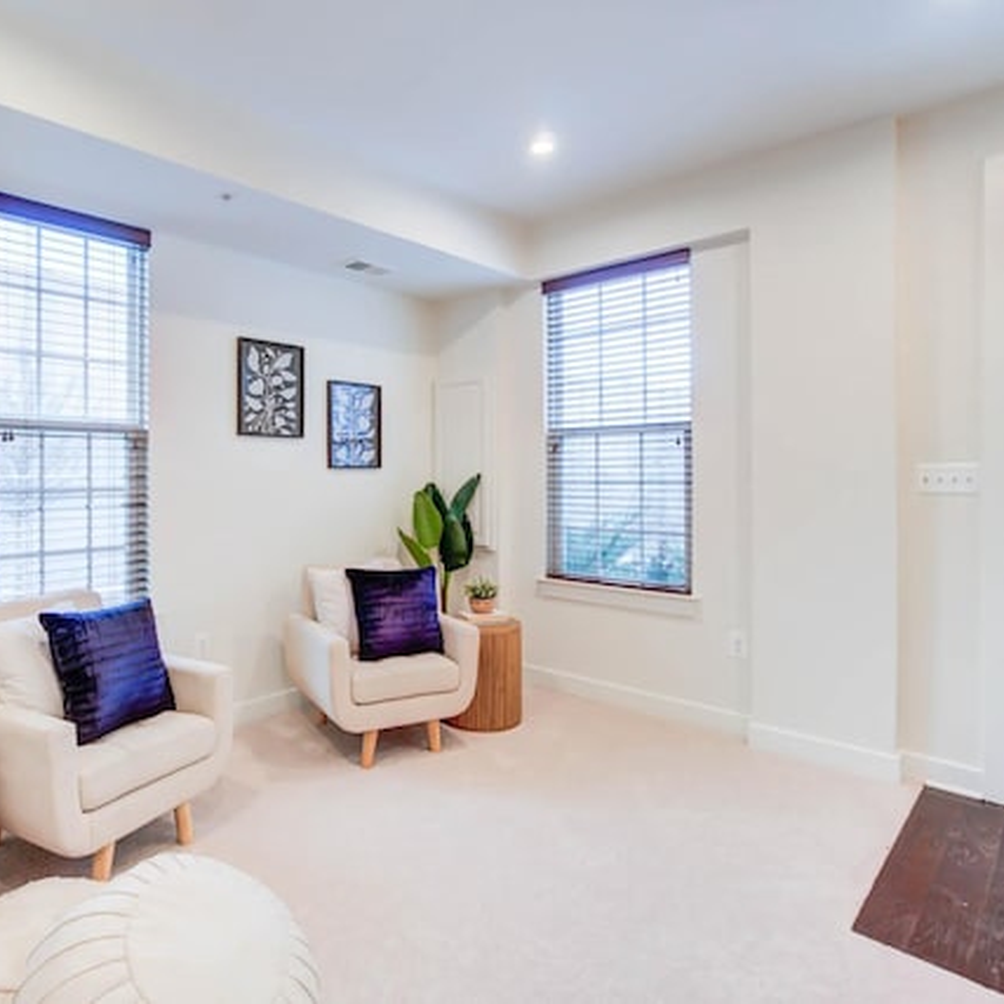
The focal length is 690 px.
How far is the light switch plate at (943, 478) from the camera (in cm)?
277.1
